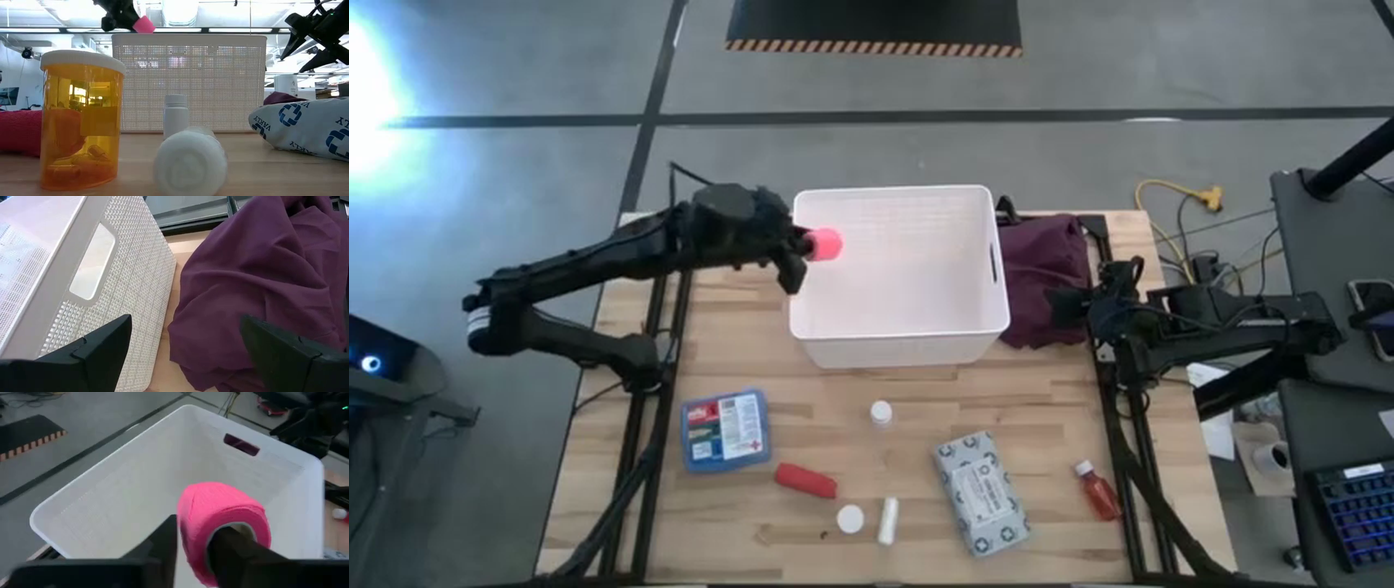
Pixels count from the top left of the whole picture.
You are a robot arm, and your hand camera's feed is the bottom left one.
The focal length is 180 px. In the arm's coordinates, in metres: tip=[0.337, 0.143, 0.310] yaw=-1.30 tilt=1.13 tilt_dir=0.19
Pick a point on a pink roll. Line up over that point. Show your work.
Pink roll: at (224, 520)
Going straight down, the gripper lands at: (192, 522)
Offset right in the image ≈ 0.008 m
Offset up in the image ≈ -0.015 m
Image right, in the arm's axes = (cos(yaw), sin(yaw)) = (cos(-1.30), sin(-1.30)) = (0.267, -0.964)
Image up, in the arm's axes = (-sin(yaw), cos(yaw)) = (0.964, 0.267)
Move = offset right * image right + offset up * image up = 0.008 * (0.267, -0.964) + (-0.015) * (0.964, 0.267) = (-0.012, -0.012) m
New position = tip + move = (0.337, 0.143) + (-0.012, -0.012) = (0.325, 0.131) m
Length of the move = sqrt((-0.012)^2 + (-0.012)^2) = 0.017 m
Lined up already (within 0.02 m)? 0.017 < 0.02, so yes
